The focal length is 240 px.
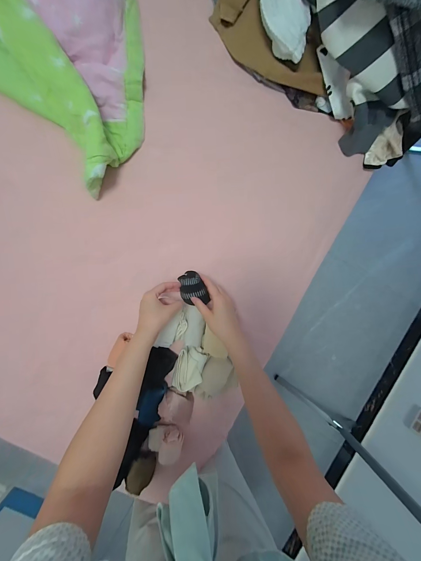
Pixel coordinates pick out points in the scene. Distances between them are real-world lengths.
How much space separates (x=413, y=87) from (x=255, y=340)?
1.946ft

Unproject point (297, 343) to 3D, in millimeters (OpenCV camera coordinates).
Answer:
(431, 313, 1191)

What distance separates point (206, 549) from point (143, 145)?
656 mm

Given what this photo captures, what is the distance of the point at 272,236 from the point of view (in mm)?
601

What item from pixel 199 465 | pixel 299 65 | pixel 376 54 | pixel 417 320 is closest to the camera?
pixel 376 54

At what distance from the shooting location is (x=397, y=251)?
3.862ft

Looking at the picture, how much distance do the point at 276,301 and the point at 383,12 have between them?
0.545 meters

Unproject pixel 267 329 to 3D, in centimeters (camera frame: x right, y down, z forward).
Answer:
(14.1, 12.2, 59.4)

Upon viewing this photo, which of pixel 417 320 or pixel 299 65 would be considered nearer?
pixel 299 65

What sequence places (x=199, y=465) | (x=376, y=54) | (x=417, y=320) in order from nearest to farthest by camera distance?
(x=376, y=54) → (x=199, y=465) → (x=417, y=320)

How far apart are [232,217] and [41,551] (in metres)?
0.586

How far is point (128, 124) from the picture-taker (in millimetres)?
531

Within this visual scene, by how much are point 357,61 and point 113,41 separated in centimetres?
50.6

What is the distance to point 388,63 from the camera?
437 mm

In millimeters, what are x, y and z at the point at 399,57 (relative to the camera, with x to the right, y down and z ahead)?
(334, -393, 422)

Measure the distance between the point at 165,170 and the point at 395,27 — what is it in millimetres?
468

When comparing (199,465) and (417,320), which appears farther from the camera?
(417,320)

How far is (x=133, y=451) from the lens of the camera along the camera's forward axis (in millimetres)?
544

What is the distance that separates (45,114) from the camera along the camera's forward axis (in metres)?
0.532

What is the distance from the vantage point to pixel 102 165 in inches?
18.43

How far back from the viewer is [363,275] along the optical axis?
3.892ft

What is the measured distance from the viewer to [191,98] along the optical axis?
1.880ft

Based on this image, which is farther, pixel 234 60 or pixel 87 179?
pixel 234 60
